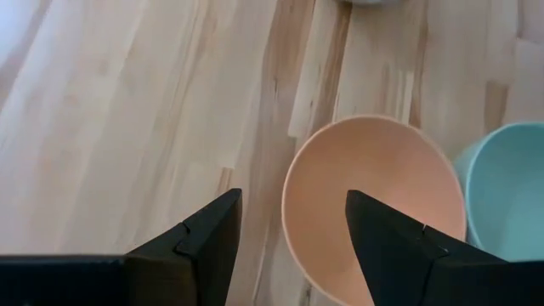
Would a person facing the camera need to reach to their right to get the teal bowl at (499,166)?

no

Panning which way, right or left, would bring the teal bowl at (499,166) through the centre of the view before it exits?

right

